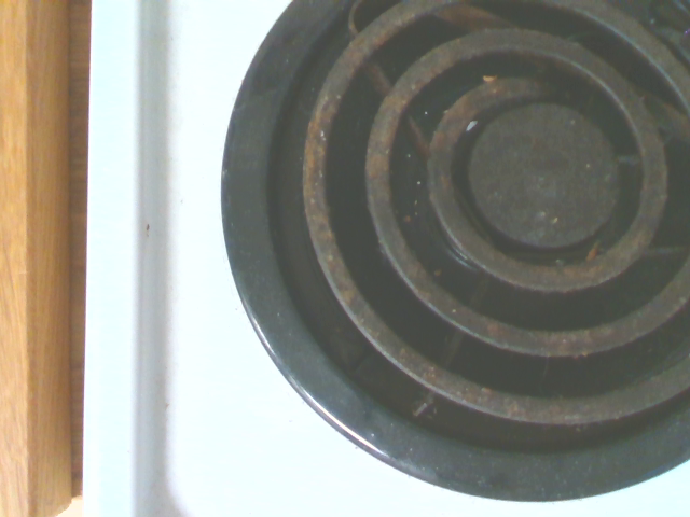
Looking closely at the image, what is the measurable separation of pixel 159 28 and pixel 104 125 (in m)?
0.036

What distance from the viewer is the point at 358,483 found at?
7.90 inches

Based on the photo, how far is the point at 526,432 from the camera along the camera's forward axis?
0.167m

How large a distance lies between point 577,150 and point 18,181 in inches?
6.58

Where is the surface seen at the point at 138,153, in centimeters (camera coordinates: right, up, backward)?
(-6.6, 3.1, -20.7)

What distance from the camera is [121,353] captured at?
204 millimetres

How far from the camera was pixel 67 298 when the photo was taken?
0.211m

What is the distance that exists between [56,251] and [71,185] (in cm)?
2.2

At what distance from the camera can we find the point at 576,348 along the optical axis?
0.166 meters

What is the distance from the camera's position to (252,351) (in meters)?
0.204

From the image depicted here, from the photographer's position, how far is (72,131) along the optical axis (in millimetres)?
212

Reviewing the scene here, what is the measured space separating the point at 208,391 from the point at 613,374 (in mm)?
117

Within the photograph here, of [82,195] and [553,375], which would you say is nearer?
[553,375]

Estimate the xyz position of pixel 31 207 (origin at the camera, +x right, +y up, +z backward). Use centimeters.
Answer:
(-9.8, 1.4, -20.7)

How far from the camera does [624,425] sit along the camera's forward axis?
16.6 centimetres

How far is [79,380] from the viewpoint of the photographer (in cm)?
21.2

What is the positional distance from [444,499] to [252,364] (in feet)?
0.234

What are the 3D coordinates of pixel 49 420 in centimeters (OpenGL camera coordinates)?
(-9.3, -5.2, -20.6)
